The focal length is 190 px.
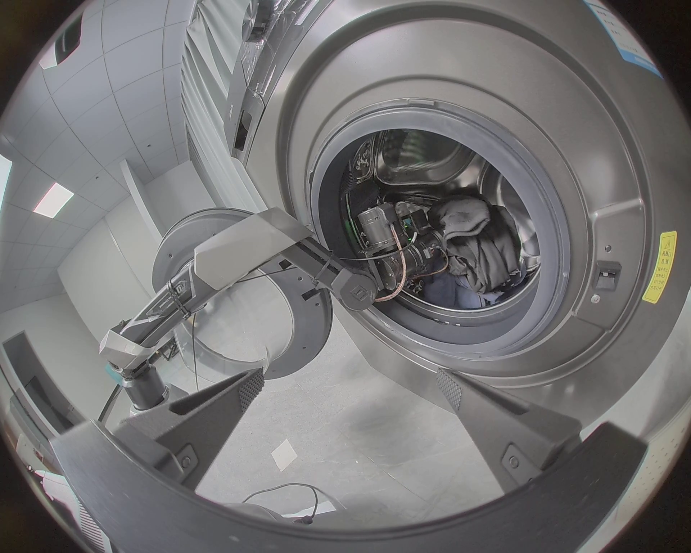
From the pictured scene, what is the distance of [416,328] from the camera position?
304mm

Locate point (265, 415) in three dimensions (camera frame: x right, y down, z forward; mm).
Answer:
(-335, 584, 630)

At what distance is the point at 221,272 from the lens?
0.653 ft

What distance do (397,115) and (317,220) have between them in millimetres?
189

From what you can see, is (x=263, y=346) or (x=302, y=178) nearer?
(x=302, y=178)

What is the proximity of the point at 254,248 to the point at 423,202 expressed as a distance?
1.351 feet

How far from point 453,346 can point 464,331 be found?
0.030m

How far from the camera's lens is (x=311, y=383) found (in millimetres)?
693

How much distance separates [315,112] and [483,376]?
399mm

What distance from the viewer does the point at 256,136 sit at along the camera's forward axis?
230 mm

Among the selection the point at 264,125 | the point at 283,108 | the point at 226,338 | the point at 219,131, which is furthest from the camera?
the point at 219,131

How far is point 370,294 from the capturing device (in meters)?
0.247

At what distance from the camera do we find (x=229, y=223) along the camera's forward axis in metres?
0.293

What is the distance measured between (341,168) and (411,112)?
0.432 ft

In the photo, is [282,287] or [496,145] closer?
[496,145]

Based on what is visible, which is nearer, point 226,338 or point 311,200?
point 311,200

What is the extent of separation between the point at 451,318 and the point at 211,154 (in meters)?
2.370

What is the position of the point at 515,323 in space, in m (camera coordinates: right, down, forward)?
(0.194, 0.054, 0.164)

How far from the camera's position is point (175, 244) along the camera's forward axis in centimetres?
29.2

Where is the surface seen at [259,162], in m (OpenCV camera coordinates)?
(-0.150, -0.197, 0.277)

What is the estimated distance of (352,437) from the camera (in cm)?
44.2

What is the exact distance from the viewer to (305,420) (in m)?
0.549

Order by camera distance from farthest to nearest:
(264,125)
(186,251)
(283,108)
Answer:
(186,251)
(264,125)
(283,108)
